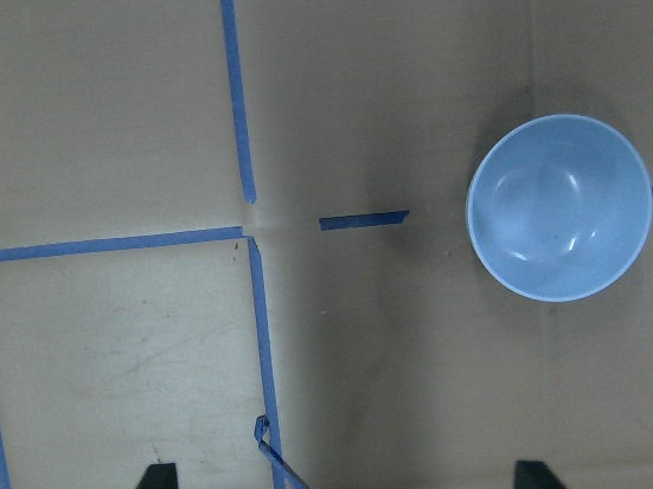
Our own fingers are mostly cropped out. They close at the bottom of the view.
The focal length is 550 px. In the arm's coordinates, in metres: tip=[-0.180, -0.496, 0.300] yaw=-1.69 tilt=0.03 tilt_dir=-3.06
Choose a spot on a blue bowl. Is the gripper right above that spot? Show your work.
Blue bowl: at (559, 203)
Going straight down, the gripper lands at: (319, 290)
Error right in the image: about 0.196 m
Error up in the image: about 0.070 m
Image right, in the arm's axes = (cos(yaw), sin(yaw)) = (cos(-1.69), sin(-1.69)) = (-0.119, -0.993)
Image up, in the arm's axes = (-sin(yaw), cos(yaw)) = (0.993, -0.119)
Move = error right * image right + error up * image up = 0.196 * (-0.119, -0.993) + 0.070 * (0.993, -0.119) = (0.046, -0.203) m
Target = tip + move = (-0.180, -0.496) + (0.046, -0.203) = (-0.134, -0.699) m
Distance to move = sqrt(0.046^2 + (-0.203)^2) = 0.208 m
Lined up (within 0.02 m)? 0.208 >= 0.02, so no
